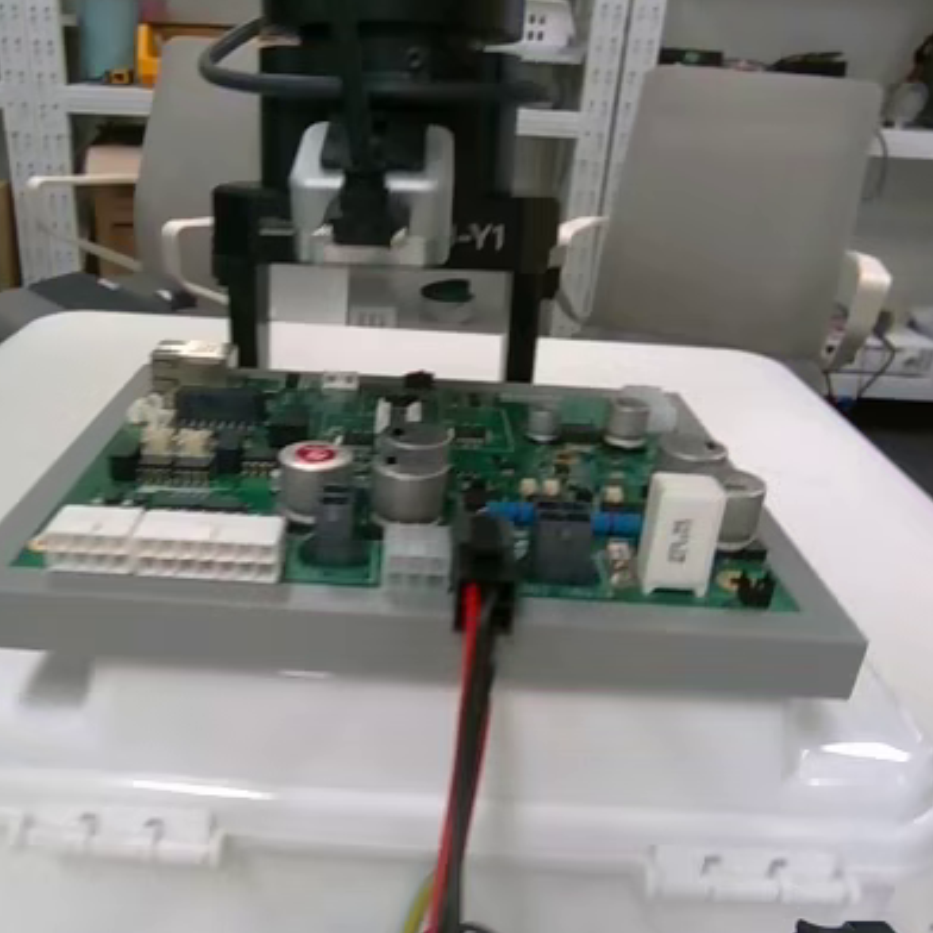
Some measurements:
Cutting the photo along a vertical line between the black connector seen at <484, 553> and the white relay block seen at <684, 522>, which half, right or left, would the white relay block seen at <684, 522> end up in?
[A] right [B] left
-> A
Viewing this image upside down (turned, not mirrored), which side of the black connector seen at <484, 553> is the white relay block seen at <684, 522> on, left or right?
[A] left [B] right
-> A
